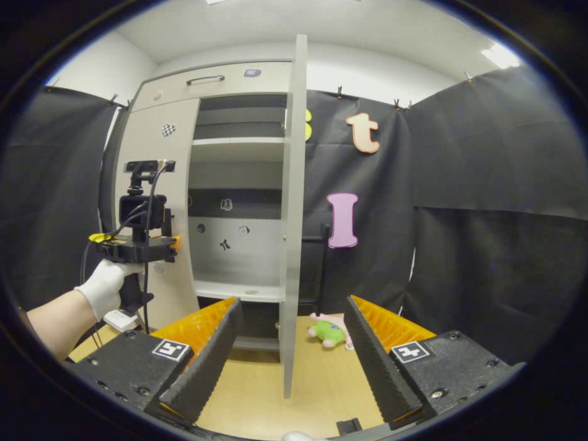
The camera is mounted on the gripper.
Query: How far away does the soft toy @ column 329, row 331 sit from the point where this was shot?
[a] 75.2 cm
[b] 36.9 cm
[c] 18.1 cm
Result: a
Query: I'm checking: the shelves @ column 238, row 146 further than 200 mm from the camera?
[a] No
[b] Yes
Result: b
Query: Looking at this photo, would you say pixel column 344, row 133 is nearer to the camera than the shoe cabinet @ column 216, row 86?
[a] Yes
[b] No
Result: b
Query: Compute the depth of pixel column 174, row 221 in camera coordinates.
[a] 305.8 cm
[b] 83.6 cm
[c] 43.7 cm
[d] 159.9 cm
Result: c
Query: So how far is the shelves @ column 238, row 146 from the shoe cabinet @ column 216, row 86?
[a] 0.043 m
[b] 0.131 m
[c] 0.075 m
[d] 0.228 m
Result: d
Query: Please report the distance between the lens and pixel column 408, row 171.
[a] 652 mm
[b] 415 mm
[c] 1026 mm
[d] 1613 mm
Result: c
